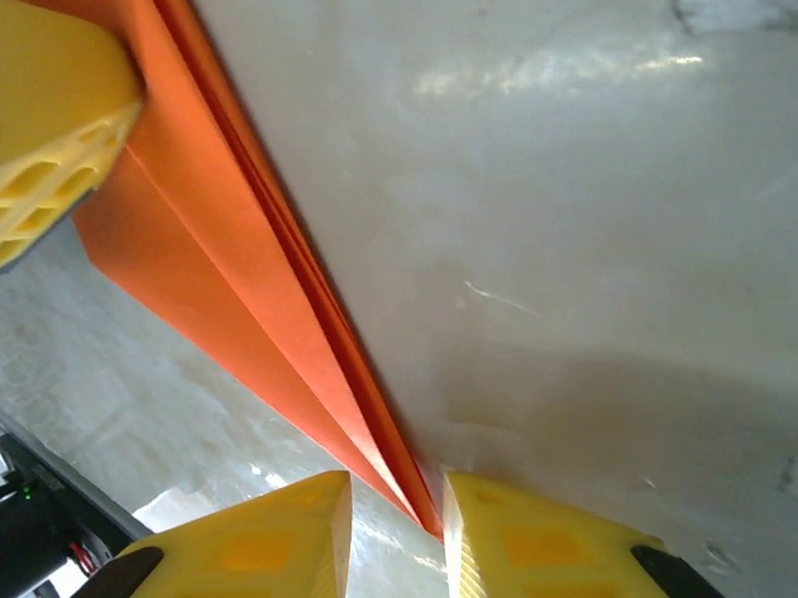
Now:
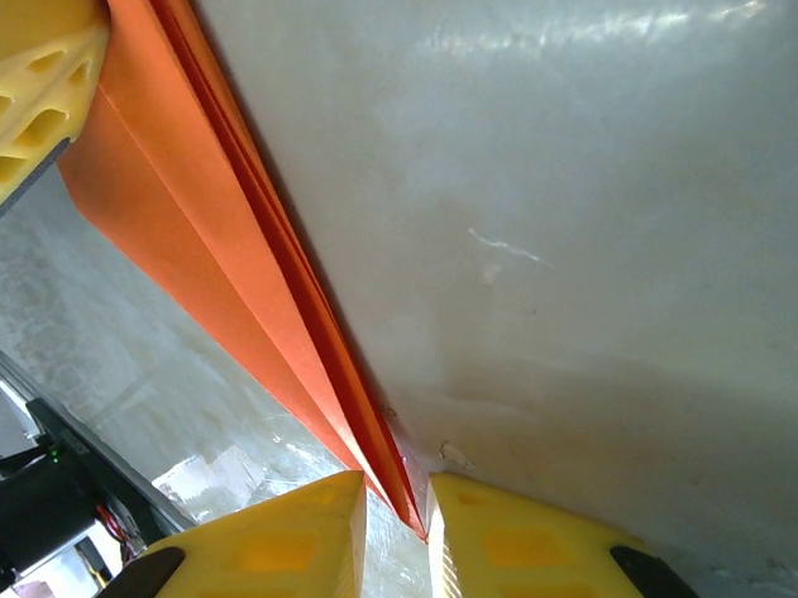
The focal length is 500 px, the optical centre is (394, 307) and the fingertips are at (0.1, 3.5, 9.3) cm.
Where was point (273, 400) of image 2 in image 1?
[287, 426]
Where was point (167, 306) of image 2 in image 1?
[175, 342]
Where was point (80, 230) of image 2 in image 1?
[85, 269]
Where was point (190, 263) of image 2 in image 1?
[211, 305]
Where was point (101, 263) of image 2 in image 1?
[105, 300]
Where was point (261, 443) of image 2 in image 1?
[261, 470]
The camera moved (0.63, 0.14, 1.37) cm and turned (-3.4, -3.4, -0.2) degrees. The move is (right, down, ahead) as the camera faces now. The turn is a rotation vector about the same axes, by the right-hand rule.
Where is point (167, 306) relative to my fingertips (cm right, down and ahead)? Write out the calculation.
In image 1: (175, 342)
Lens distortion: small
Corrected for the turn = (175, 342) rotated by (3.4, 3.4, 0.2) degrees = (210, 311)
Parallax in x = 210 - 167 = 43 px
Pixels from centre = 210 - 394 = -184 px
Depth = (focal length * move right - pixels from centre * move ahead) / parallax = (500 * 0.63 - (-184) * 1.37) / 43 = (315 - (-252.08)) / 43 = 567.08 / 43 = 13.2 cm
Right of the camera = (x - centre x) * depth / focal length = (167 - 394) * 13.2 / 500 = -6.0 cm
Down from the camera = (y - centre y) * depth / focal length = (306 - 307) * 13.2 / 500 = 0.0 cm
Offset = (right, down, depth) - fingertips = (-6.0, 0.0, 13.2) - (0.1, 3.5, 9.3) = (-6.1, -3.5, 3.9) cm
Would the fingertips close on that exact spot? no
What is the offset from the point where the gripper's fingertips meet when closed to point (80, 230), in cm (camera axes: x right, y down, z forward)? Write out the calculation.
In image 1: (85, 269)
Lens distortion: small
Corrected for the turn = (85, 269) rotated by (3.4, 3.4, 0.2) degrees = (123, 240)
Parallax in x = 123 - 80 = 43 px
Pixels from centre = 123 - 394 = -271 px
Depth = (focal length * move right - pixels from centre * move ahead) / parallax = (500 * 0.63 - (-271) * 1.37) / 43 = (315 - (-371.27)) / 43 = 686.27 / 43 = 16.0 cm
Right of the camera: about -10.2 cm
Down from the camera: about -2.5 cm
Offset = (right, down, depth) - fingertips = (-10.2, -2.5, 16.0) - (0.1, 3.5, 9.3) = (-10.3, -6.0, 6.7) cm
Would the fingertips close on that exact spot? no
